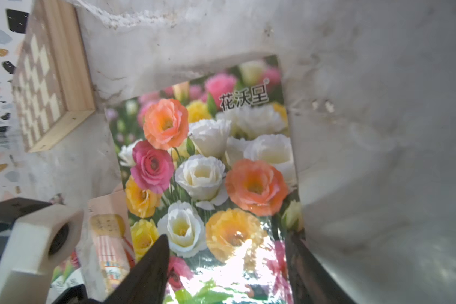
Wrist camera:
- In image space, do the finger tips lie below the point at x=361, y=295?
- No.
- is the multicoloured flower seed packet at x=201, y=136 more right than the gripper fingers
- No
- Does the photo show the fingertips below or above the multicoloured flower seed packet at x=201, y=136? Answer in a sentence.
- The fingertips appear below the multicoloured flower seed packet at x=201, y=136 in the photo.
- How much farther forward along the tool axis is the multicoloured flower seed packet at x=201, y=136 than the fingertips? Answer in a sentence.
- In the pointing direction, the distance still to close between the jaws and the multicoloured flower seed packet at x=201, y=136 is 0.034 m.
